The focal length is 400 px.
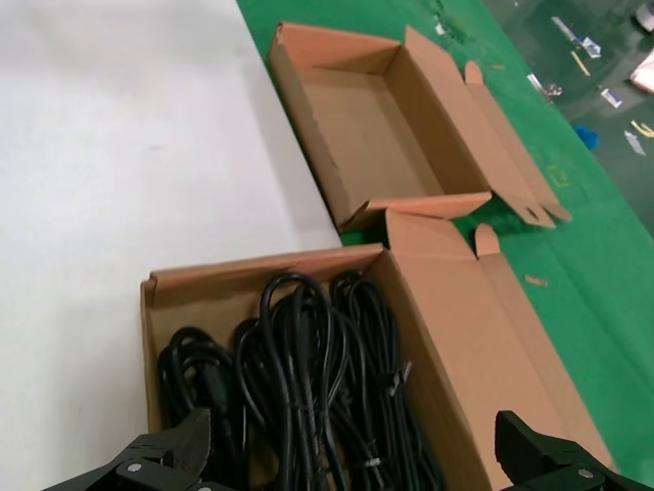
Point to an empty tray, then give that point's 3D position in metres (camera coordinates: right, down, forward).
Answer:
[358, 124], at (0.035, -0.151, 0.488)

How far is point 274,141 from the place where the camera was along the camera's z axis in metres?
0.411

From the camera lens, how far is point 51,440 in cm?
22.2

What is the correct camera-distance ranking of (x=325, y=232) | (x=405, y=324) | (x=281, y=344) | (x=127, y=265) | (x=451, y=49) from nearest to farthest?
(x=281, y=344) → (x=127, y=265) → (x=405, y=324) → (x=325, y=232) → (x=451, y=49)

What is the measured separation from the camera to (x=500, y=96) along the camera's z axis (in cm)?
67.9

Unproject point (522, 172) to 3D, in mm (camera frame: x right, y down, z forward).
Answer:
(286, -112, 589)

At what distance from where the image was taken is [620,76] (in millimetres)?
3189

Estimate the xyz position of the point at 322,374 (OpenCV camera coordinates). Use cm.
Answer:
(-0.4, 8.2, 25.9)

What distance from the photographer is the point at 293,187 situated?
1.283ft

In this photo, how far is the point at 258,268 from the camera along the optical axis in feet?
0.895

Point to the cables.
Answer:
[301,383]

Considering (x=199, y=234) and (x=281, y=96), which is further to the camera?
(x=281, y=96)

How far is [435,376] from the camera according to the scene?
298mm

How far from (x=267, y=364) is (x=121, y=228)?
154mm

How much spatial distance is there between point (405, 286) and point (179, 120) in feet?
0.844

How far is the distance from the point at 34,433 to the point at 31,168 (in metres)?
0.187

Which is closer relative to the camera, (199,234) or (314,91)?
(199,234)

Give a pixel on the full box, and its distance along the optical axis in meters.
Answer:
(255, 268), 0.271 meters

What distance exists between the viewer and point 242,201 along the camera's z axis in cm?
35.9

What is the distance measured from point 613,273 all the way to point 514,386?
0.308 m
